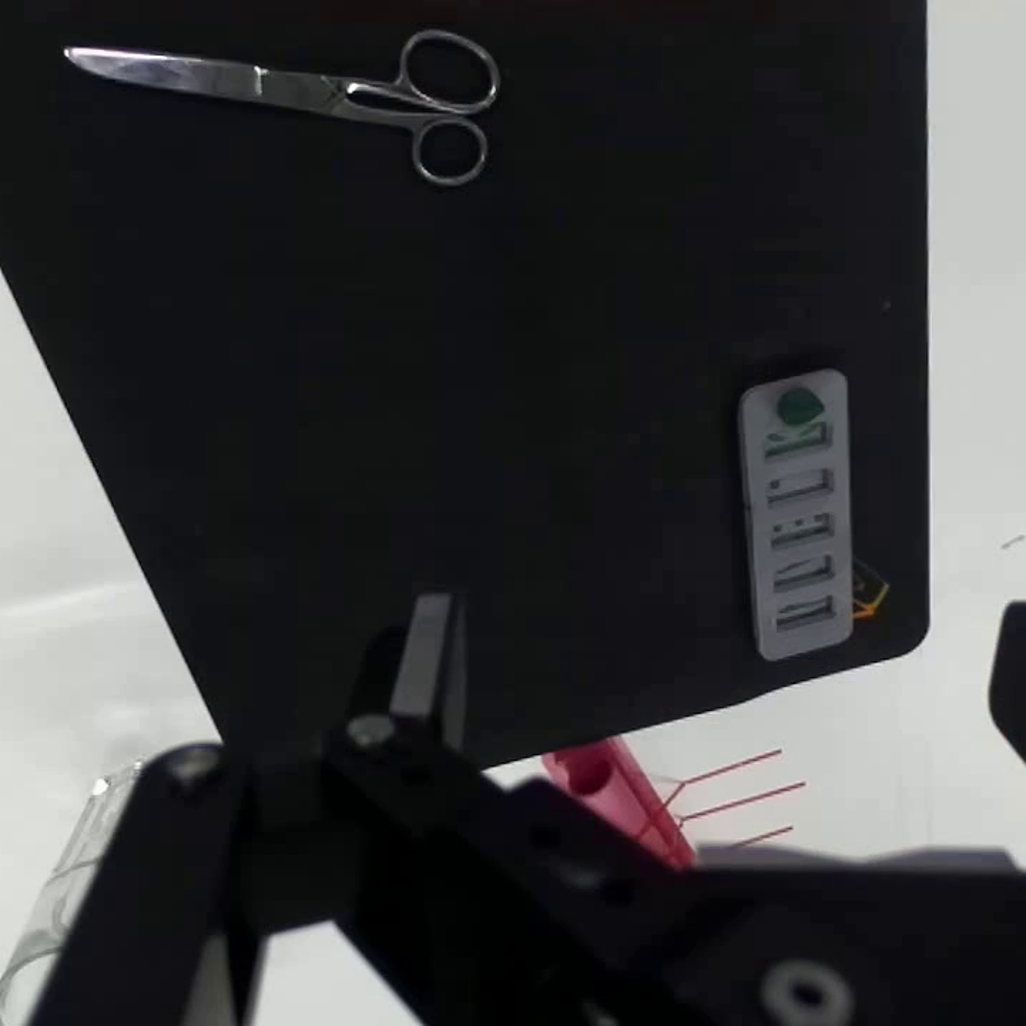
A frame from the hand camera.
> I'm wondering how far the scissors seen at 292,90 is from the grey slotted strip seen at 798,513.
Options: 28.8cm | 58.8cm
28.8cm
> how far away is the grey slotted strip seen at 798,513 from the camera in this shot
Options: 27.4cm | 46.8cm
46.8cm
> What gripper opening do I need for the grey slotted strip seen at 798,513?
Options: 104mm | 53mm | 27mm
53mm
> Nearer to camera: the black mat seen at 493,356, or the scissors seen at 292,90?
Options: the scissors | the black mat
the scissors
